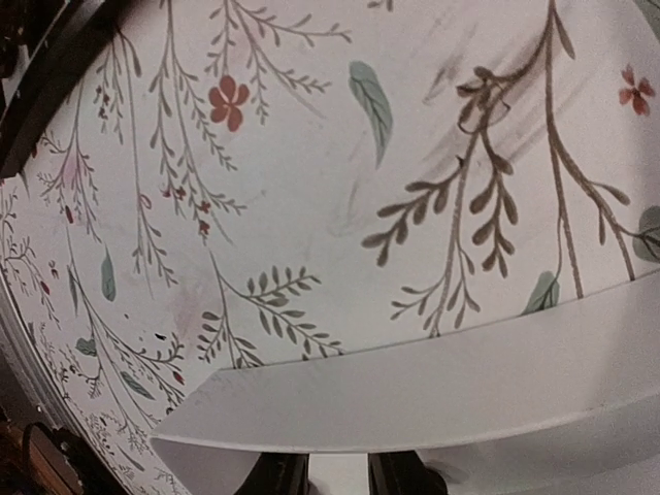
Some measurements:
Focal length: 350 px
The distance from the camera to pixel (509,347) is 7.1 centimetres.
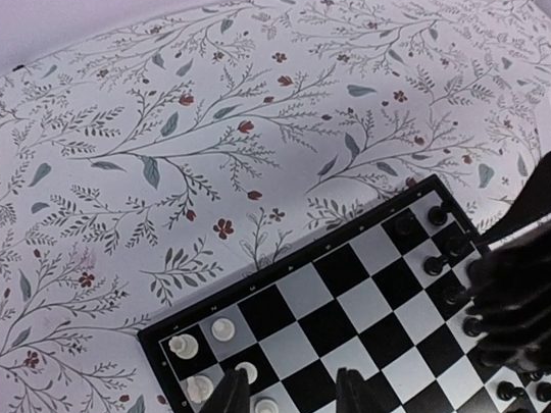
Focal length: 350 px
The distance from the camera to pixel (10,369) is 22.4 centimetres.
